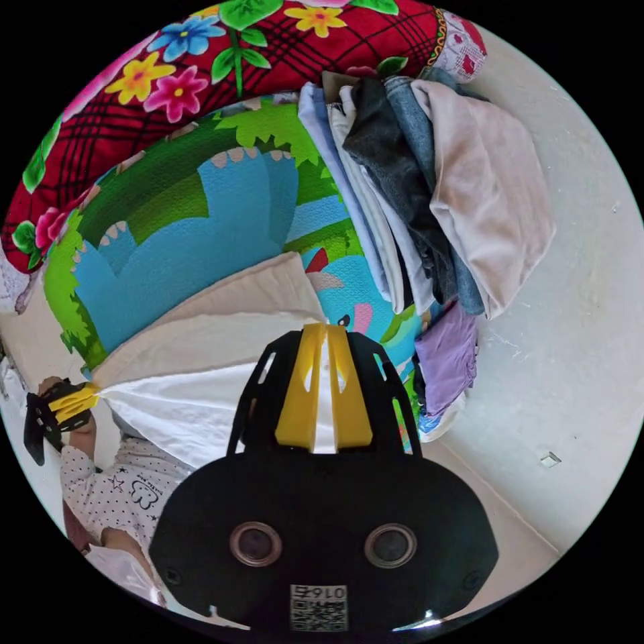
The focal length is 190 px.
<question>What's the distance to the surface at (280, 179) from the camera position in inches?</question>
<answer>9.6in</answer>
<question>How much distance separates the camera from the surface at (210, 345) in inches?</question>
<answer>11.8in</answer>
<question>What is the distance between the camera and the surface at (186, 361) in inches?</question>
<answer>11.2in</answer>
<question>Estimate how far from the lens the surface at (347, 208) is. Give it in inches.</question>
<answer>12.0in</answer>
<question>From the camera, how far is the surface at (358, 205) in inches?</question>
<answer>11.6in</answer>
